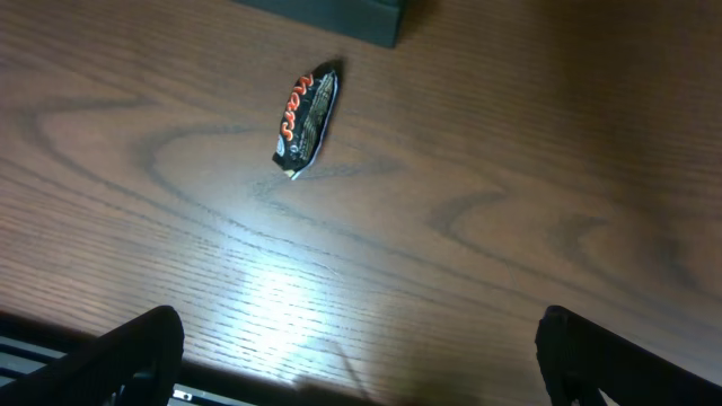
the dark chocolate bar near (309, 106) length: 9 cm
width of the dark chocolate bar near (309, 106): 3 cm
